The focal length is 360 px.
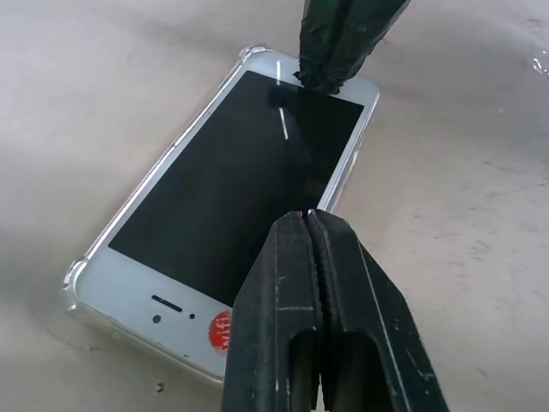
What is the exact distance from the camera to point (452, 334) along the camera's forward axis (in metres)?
0.109

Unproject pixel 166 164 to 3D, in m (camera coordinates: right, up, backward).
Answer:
(-0.039, 0.015, -0.128)

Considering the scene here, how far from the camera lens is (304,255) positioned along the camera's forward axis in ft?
0.230

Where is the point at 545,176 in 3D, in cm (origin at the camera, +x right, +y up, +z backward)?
(11.5, 1.3, -14.7)

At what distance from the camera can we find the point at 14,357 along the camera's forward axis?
0.315 ft

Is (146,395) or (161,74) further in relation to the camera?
(161,74)

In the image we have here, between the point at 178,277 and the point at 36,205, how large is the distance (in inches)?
2.32

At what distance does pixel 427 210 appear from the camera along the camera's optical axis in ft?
0.428

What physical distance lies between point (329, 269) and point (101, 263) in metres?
0.075

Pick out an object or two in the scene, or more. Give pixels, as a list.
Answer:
- clear plastic phone case (74, 277)

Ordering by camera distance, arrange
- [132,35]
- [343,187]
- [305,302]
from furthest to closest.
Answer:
[132,35] → [343,187] → [305,302]

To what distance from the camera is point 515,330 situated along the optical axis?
0.112 metres

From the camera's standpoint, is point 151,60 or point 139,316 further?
point 151,60

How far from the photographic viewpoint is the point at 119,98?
150mm

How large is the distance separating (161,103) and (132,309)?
8.9 cm

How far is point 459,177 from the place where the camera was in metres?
0.141

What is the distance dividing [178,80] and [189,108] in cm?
1.9

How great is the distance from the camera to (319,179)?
127 mm
